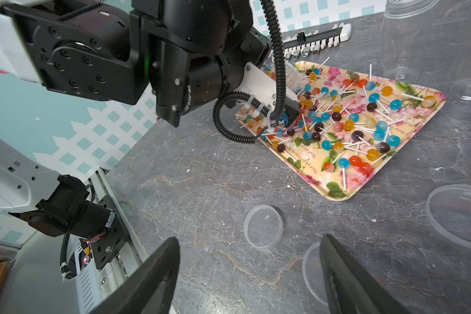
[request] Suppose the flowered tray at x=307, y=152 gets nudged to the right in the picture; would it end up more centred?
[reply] no
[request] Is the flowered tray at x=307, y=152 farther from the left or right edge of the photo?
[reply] left
